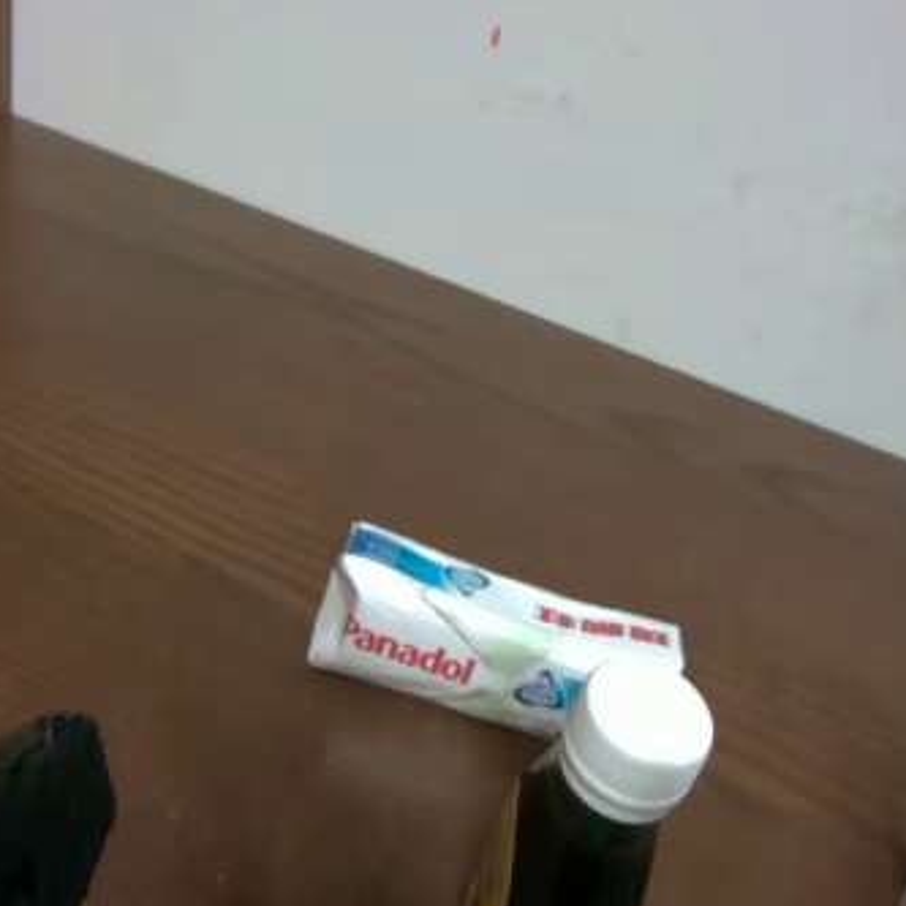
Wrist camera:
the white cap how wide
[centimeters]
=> 2.9
